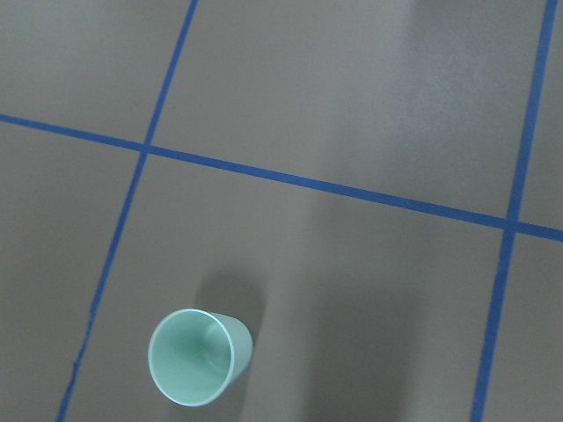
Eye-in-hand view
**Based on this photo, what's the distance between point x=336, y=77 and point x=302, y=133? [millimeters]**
It comes to 73 millimeters.

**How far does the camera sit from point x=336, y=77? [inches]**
Looks like 17.6 inches.

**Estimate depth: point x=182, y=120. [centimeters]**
Looks like 48.6 centimeters.

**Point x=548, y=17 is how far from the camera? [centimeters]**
40.5 centimeters, roughly.

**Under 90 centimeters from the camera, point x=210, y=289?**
yes

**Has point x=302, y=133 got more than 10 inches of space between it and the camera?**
yes

